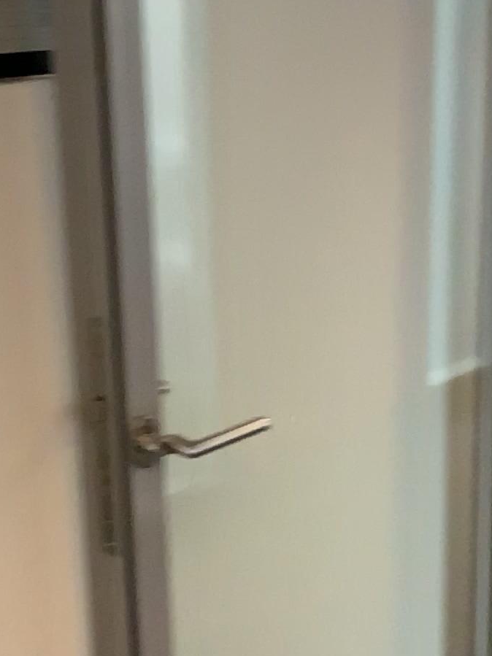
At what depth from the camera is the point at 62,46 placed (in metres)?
1.38

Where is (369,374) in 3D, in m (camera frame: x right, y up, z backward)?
(0.21, -0.08, -2.04)

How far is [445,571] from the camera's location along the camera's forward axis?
2185 mm

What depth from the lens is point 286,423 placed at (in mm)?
1918

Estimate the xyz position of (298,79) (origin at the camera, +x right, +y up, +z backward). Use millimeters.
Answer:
(78, 377, -1767)

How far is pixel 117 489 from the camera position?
1.56m

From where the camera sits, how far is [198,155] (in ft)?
5.41

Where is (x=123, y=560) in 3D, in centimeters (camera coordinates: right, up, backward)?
(-16, -31, -156)

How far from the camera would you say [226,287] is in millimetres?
1761

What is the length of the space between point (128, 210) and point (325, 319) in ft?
1.79

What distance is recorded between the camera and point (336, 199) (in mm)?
1889

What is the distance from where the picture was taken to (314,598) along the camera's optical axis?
2069mm

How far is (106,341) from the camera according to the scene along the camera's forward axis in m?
1.56
